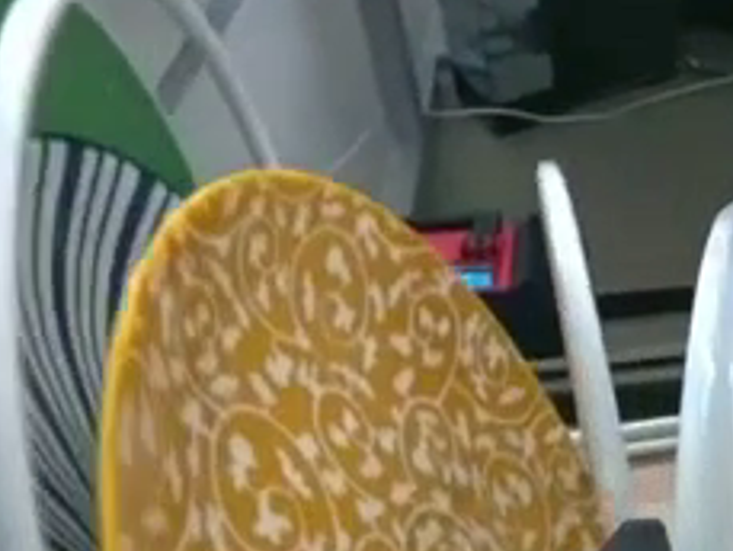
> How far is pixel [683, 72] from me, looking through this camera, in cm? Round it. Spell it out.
Two hundred thirty-three centimetres
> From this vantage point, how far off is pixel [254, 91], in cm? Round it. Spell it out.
Two hundred seventy centimetres
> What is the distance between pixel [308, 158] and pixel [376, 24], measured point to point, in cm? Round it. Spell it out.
Thirty-nine centimetres
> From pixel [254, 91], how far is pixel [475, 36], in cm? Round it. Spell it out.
Sixty-one centimetres
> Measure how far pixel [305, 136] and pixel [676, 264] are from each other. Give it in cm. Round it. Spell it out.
Ninety-seven centimetres
